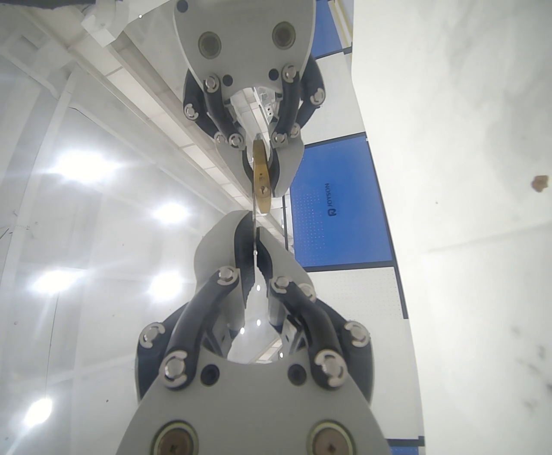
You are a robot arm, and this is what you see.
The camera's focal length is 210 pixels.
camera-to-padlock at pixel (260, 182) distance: 5.5 in.
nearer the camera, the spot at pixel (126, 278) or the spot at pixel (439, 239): The spot at pixel (439, 239).
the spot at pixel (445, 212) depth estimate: 9.5 in.
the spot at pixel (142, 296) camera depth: 170.8 in.
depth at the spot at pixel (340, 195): 87.1 in.
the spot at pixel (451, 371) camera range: 9.7 in.
